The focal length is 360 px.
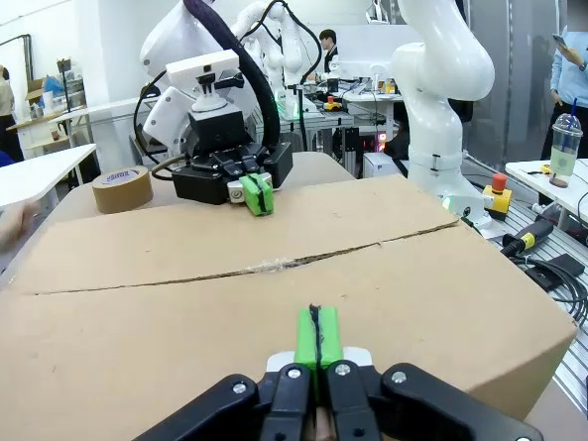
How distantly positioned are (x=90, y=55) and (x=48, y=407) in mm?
3758

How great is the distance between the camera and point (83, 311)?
18.4 centimetres

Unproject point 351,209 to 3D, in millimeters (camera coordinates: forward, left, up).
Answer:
(289, -47, 9)

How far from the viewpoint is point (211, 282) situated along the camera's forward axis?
0.689ft

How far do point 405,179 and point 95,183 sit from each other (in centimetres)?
52.0

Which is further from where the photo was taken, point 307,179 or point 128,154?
point 128,154

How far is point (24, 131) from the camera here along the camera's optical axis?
337.7 cm

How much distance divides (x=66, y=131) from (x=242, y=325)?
398.9 cm

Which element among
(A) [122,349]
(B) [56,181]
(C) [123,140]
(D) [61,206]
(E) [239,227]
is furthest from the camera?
(C) [123,140]

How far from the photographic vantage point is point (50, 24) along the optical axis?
3468mm

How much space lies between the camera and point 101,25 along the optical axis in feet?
9.111

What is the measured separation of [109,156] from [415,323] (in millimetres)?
3878

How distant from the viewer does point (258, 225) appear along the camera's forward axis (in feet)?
0.903

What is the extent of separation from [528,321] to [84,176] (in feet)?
14.177

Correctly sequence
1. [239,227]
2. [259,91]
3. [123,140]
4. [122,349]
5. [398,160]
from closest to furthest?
1. [122,349]
2. [239,227]
3. [259,91]
4. [398,160]
5. [123,140]

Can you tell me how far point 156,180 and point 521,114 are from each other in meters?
3.204

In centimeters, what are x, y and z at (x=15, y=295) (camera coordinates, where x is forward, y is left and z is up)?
(19.4, 19.5, -5.2)

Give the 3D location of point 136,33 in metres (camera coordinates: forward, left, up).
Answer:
(3.688, 1.923, 2.301)

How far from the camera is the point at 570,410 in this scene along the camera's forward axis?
0.189m

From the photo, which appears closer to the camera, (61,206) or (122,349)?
(122,349)

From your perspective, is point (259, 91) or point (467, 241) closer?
point (467, 241)

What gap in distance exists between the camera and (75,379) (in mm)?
135

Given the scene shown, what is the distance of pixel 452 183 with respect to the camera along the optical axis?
0.684 meters
